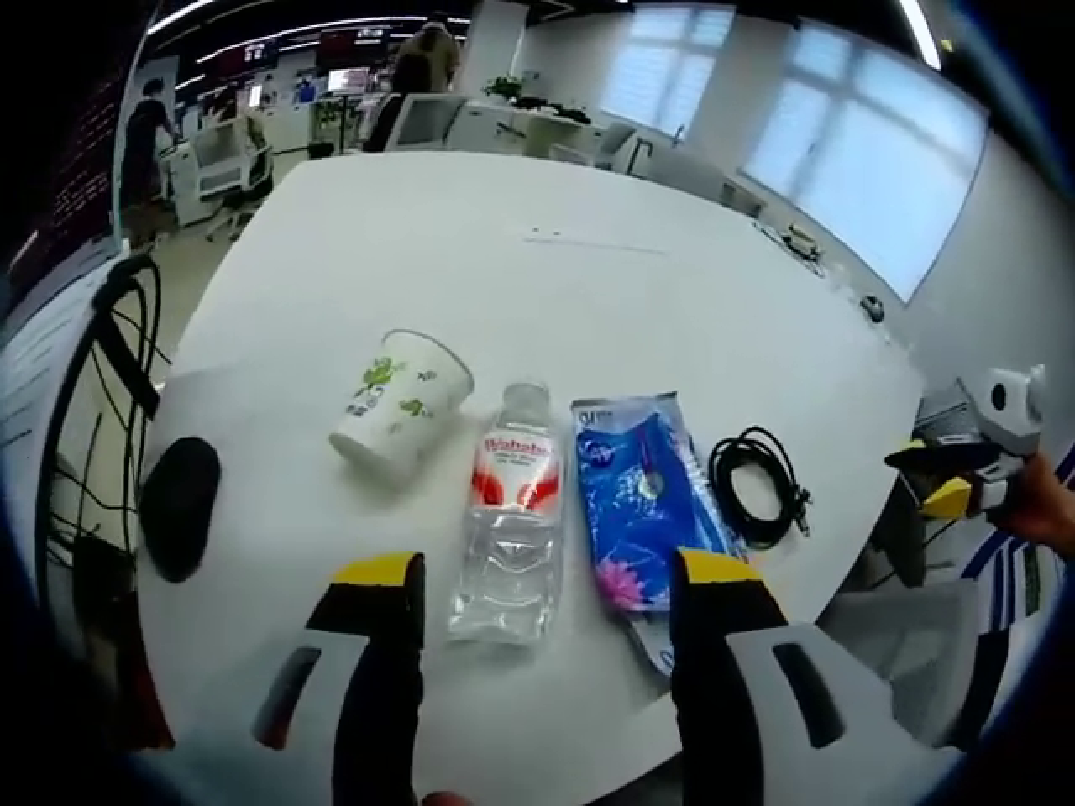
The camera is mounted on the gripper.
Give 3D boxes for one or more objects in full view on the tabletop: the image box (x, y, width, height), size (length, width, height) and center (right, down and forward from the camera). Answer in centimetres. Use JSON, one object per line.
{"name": "white paper cup", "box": [329, 329, 145, 156], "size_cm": [7.9, 6.0, 6.2], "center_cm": [-8.2, 1.1, 20.6]}

